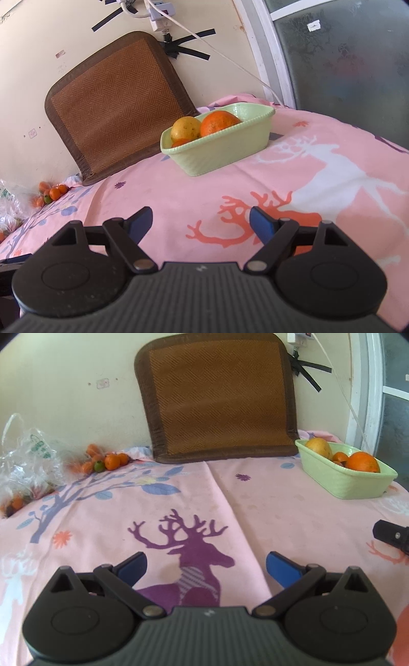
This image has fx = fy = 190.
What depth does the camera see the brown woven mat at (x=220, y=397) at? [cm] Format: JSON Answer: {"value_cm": 40.2}
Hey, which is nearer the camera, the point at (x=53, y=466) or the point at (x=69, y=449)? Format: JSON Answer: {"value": "point at (x=53, y=466)"}
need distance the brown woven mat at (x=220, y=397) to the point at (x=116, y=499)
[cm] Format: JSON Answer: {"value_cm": 33.3}
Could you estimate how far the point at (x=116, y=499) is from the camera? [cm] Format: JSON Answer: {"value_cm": 26.8}
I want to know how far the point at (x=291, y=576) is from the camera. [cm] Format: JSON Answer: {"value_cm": 10.3}
